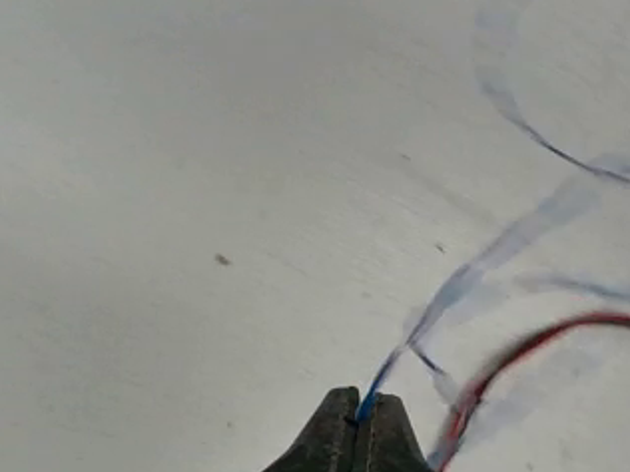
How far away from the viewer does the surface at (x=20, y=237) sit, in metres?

0.38 metres

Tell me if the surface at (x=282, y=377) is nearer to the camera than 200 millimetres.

No

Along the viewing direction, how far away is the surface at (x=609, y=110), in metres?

0.39 metres

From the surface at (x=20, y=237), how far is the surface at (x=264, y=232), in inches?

4 inches

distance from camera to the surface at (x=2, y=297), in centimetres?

38 centimetres

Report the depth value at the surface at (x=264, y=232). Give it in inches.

15 inches

